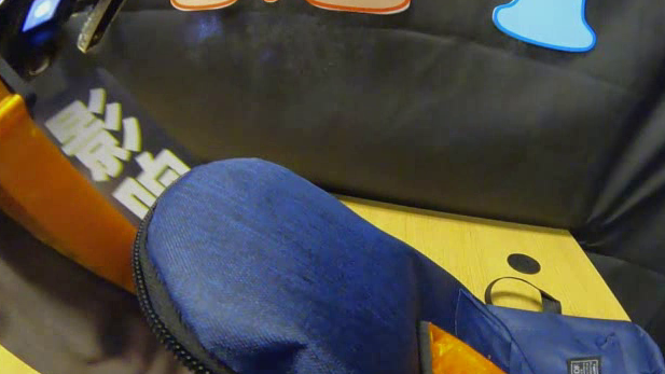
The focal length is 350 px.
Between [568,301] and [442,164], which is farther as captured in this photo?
[442,164]

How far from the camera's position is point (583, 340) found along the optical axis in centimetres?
20.0

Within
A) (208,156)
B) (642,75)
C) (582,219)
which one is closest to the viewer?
(642,75)

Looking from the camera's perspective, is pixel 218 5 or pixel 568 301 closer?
pixel 568 301

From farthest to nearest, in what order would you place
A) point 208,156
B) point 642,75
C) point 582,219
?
point 208,156 > point 582,219 > point 642,75

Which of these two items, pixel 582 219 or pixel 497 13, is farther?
pixel 582 219

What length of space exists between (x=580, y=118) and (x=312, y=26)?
41.1 centimetres

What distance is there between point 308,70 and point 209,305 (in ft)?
1.403

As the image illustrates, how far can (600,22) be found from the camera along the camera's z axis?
0.316 meters

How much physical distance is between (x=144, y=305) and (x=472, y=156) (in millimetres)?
459

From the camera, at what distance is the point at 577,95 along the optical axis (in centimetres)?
37.4

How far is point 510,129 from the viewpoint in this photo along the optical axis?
1.396ft

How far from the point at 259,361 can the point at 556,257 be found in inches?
19.94

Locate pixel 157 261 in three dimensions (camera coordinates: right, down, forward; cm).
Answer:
(-6.4, 2.9, 10.9)

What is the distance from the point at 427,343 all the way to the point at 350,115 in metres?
0.407

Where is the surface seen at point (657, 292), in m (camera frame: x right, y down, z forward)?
(0.680, 0.278, 0.459)

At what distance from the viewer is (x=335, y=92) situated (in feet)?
1.530

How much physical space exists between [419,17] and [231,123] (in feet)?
1.097

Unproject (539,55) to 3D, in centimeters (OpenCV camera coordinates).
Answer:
(26.7, -20.4, 36.8)

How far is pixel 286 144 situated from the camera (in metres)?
0.525

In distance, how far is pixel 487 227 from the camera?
1.627 ft

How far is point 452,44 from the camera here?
0.396 metres

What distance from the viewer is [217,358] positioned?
0.280 feet
